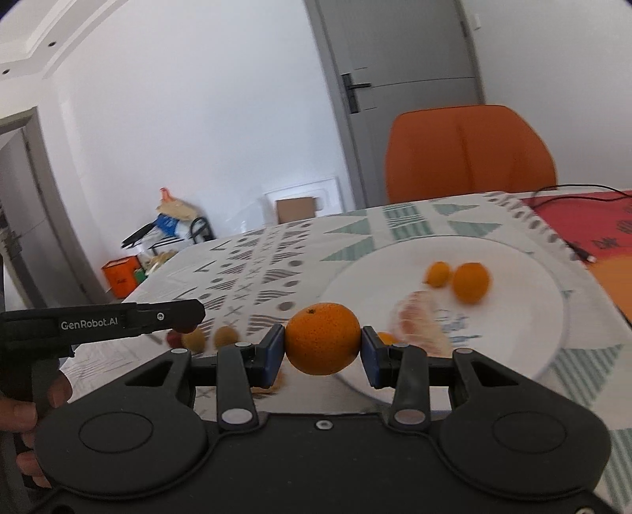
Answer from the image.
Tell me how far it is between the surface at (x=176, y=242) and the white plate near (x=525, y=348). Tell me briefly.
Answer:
About 2.01 metres, straight-line.
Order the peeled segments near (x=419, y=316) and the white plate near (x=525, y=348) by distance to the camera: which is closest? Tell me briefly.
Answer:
Should be the white plate.
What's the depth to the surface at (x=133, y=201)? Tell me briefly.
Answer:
Roughly 1.91 metres from the viewpoint.
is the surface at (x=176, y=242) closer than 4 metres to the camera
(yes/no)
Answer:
Yes
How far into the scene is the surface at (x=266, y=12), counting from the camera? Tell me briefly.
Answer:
Around 1.23 metres.
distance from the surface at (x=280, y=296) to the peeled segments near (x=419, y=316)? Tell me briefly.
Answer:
Straight line: 0.17 metres.
